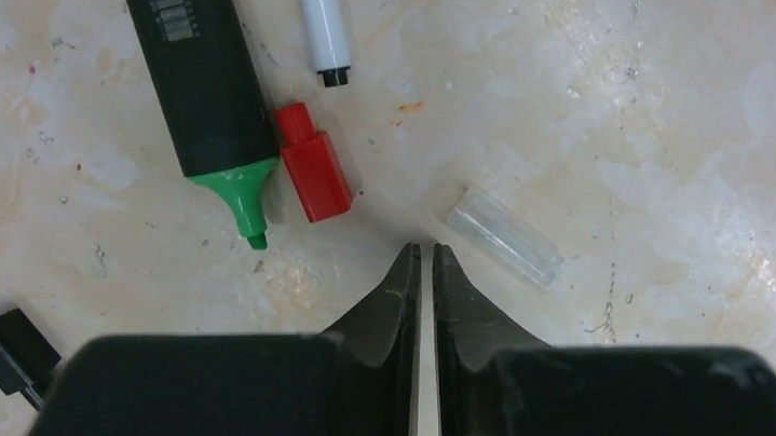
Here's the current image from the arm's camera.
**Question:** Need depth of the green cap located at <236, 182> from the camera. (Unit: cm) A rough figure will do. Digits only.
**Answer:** 13

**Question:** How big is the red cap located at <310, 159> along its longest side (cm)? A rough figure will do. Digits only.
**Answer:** 3

